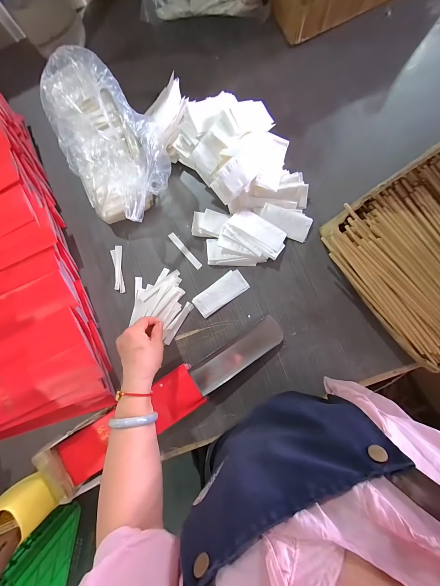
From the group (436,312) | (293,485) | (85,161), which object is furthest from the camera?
(85,161)

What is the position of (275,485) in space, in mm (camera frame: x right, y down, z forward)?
(52, 179, 225)

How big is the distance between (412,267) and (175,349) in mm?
430

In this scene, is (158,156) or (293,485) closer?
(293,485)

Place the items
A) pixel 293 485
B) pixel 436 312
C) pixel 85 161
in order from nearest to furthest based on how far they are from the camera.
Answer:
pixel 293 485
pixel 436 312
pixel 85 161

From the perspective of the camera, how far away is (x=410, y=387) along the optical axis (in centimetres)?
94.2

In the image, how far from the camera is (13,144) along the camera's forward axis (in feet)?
1.533

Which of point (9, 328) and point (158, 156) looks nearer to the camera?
point (158, 156)

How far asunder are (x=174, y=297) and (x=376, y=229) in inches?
14.51

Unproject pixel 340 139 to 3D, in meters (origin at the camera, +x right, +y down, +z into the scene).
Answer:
(0.238, -0.303, 0.477)

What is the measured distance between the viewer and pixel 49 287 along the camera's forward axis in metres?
0.451

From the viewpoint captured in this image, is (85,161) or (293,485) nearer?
(293,485)

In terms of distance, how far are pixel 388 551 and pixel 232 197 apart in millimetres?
444

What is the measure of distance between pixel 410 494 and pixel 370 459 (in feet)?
0.110

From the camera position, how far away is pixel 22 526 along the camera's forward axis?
366 millimetres

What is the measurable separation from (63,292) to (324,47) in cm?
71.3

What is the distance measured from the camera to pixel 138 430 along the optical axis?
34.0 cm

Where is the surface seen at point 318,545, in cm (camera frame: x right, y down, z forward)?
(7.7, 19.7, 18.8)

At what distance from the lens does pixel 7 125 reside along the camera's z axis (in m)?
0.477

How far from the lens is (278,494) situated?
21.6 cm

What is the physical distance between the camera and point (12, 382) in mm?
459

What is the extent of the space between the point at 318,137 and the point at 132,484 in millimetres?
656

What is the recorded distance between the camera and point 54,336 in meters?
0.453
